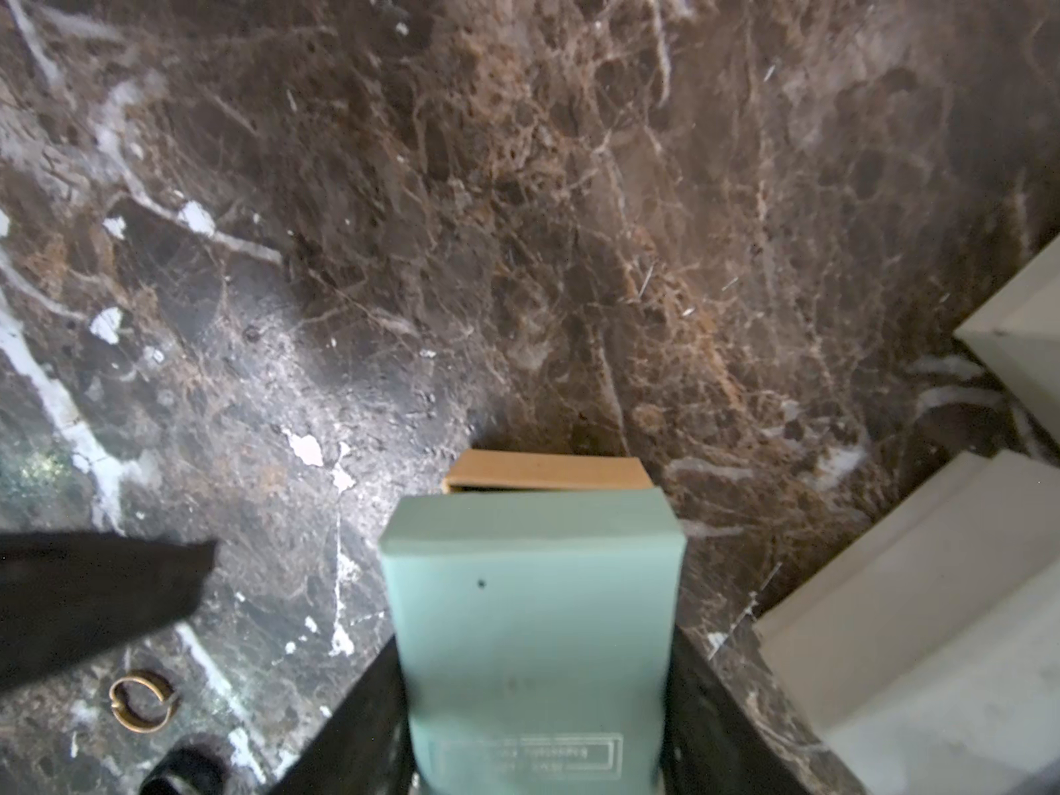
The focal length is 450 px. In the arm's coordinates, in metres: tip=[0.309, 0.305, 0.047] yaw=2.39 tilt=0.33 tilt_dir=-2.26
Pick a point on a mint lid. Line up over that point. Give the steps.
Mint lid: pixel (534, 549)
Where the gripper would land: (536, 649)
Gap right in the picture ≈ 0.000 m
Gap up in the picture ≈ 0.031 m
Picture right, in the arm's axes = (cos(yaw), sin(yaw)) = (cos(2.39), sin(2.39)) = (-0.731, 0.683)
Picture up, in the arm's axes = (-sin(yaw), cos(yaw)) = (-0.683, -0.731)
Move = gap right · picture right + gap up · picture up = 0.000 · (-0.731, 0.683) + 0.031 · (-0.683, -0.731) = (-0.021, -0.023) m
Goal = tip + move = (0.309, 0.305) + (-0.021, -0.023) = (0.288, 0.282) m
Distance to move = √((-0.021)² + (-0.023)²) = 0.031 m
Lined up before the move (within 0.02 m)? 0.031 ≥ 0.02, so no
